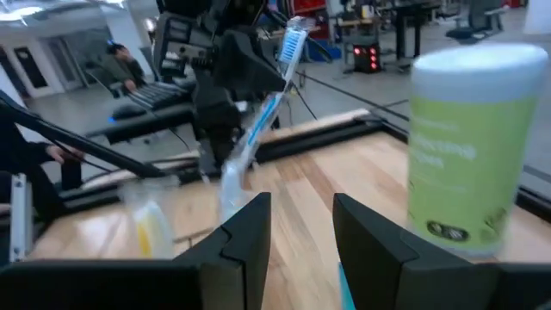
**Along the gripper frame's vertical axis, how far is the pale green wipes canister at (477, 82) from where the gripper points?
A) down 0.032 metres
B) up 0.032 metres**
B

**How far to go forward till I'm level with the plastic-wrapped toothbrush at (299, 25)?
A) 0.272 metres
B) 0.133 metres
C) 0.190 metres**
C

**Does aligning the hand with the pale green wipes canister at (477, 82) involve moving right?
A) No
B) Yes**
B

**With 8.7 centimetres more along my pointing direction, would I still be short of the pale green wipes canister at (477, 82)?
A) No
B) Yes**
B

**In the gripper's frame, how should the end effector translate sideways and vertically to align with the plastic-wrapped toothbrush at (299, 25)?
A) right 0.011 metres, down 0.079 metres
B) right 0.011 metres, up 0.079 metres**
B

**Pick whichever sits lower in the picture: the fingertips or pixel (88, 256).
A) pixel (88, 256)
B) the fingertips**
A

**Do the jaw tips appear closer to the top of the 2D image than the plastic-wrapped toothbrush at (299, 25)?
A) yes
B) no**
B

